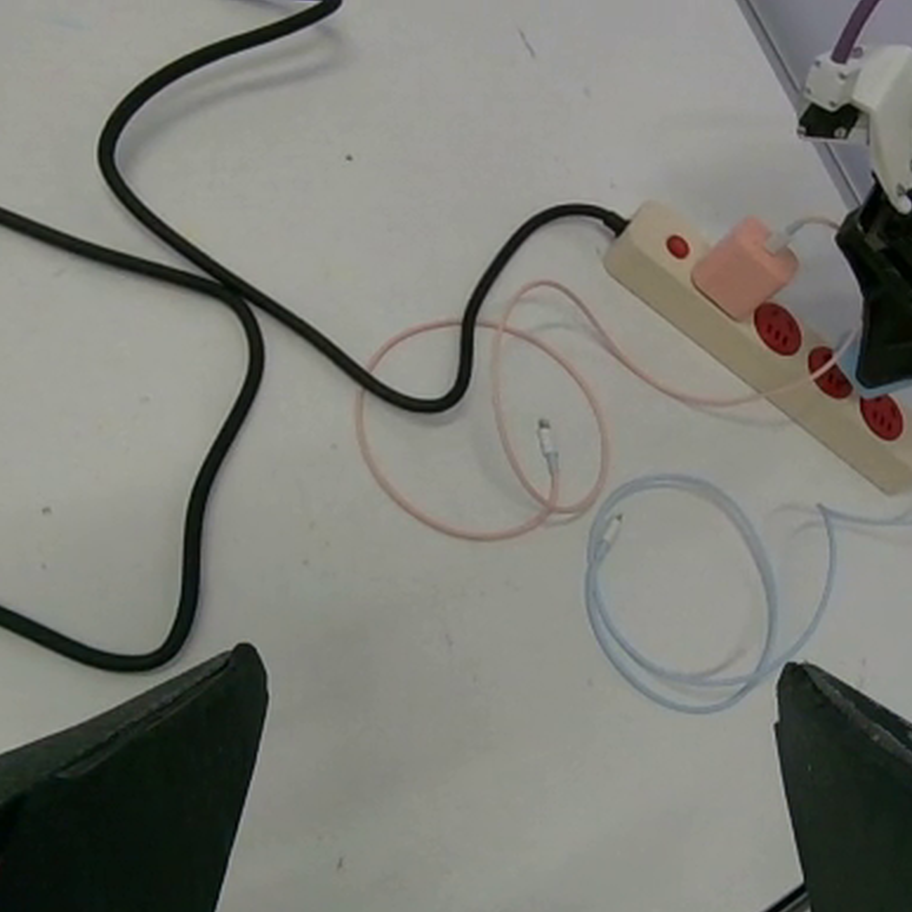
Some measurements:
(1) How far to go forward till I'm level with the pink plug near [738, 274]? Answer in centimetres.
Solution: ~38.2cm
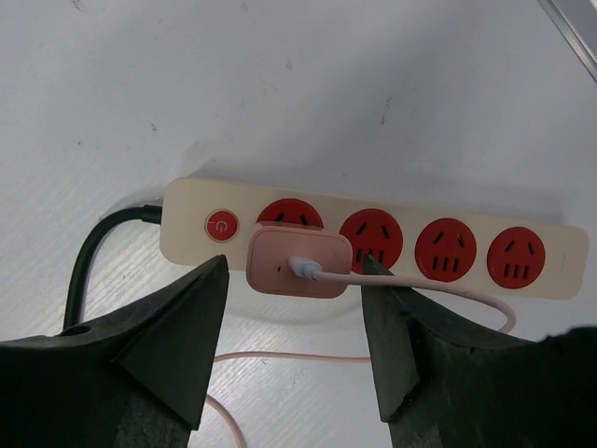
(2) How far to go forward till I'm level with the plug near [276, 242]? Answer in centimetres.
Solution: ~0.6cm
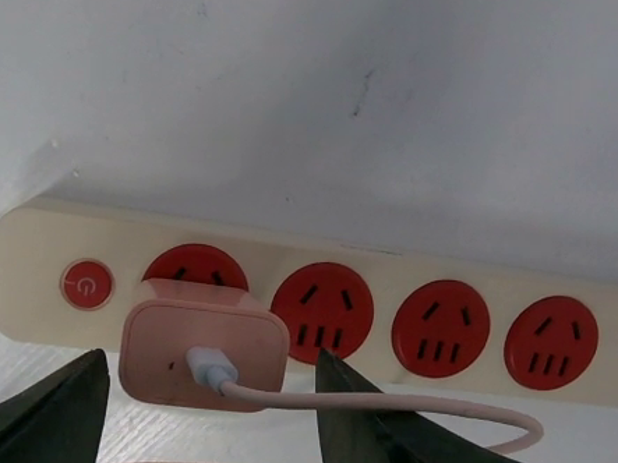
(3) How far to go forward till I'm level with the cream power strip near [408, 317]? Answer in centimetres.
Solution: ~3.9cm
